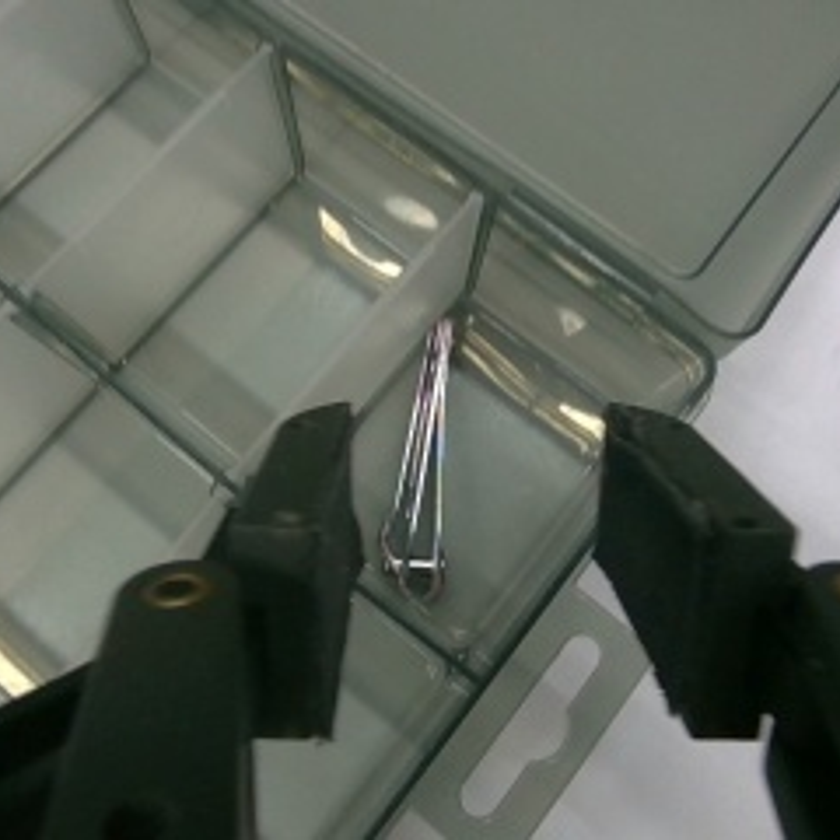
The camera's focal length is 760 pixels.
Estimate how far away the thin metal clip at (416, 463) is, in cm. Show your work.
Physical size ≈ 4.7 cm
Edges: (411, 592), (421, 369)
Apparent size = √((421 - 411)² + (592 - 369)²) = 223 px
Distance from the camera = focal length × physical size / apparent size = 760 × 4.7 / 223 = 16.0 cm
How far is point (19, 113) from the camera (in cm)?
16.2
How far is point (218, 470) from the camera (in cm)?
15.6
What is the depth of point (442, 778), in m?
0.13
